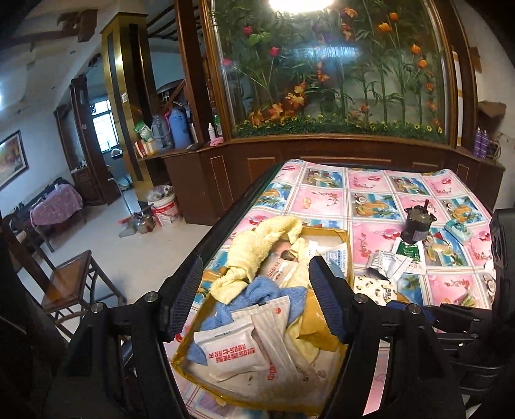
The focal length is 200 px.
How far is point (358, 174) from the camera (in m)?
0.607
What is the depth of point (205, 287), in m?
0.315
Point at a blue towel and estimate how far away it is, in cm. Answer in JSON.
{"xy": [261, 290], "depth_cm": 24.5}
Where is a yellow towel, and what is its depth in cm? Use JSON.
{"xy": [251, 246], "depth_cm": 28.6}
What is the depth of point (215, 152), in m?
1.497
